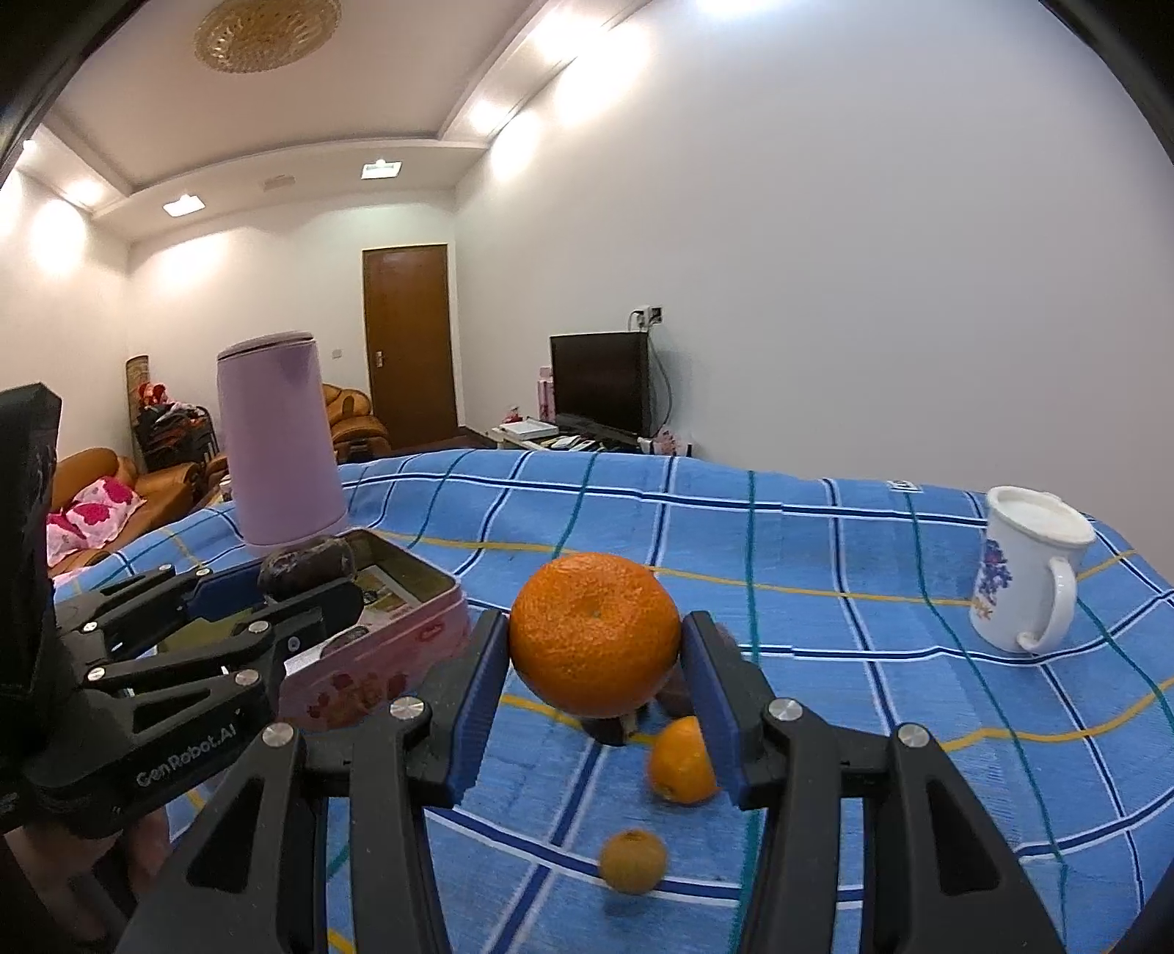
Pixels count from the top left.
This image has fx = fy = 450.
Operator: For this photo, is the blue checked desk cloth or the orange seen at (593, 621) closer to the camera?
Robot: The orange.
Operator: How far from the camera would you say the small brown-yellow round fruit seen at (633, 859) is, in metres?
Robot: About 0.122 m.
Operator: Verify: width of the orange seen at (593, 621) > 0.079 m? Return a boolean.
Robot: False
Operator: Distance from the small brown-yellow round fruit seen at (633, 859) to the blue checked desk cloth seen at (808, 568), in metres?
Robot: About 0.276 m.
